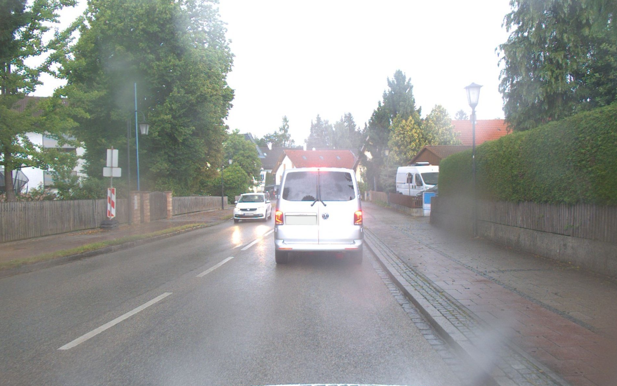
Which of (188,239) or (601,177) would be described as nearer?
(601,177)

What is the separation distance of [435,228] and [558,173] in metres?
8.72

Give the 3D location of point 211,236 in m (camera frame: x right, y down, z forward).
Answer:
(-3.40, 1.43, 18.51)

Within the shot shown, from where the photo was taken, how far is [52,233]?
16.0m

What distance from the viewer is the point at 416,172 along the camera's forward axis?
3389 centimetres

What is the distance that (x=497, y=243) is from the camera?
43.5ft

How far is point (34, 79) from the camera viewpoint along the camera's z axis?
1681 centimetres

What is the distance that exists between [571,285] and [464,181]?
9.39 meters

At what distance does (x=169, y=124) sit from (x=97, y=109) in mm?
3844

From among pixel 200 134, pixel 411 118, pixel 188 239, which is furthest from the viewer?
pixel 411 118

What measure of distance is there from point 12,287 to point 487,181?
36.9 feet

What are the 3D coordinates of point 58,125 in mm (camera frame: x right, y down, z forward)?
(-7306, -1865, 15418)

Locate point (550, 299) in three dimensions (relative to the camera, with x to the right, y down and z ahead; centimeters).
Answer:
(306, 129, 666)

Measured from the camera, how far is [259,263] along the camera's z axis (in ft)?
36.9

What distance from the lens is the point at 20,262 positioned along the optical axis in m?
10.0

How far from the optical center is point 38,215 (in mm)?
15301

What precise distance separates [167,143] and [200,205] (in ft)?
26.7

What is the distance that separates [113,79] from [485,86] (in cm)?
1941

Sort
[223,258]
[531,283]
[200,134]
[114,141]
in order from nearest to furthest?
1. [531,283]
2. [223,258]
3. [114,141]
4. [200,134]

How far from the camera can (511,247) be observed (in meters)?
12.3

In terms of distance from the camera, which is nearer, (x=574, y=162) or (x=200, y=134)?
(x=574, y=162)

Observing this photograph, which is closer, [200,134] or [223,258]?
[223,258]

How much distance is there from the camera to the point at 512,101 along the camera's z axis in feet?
53.2
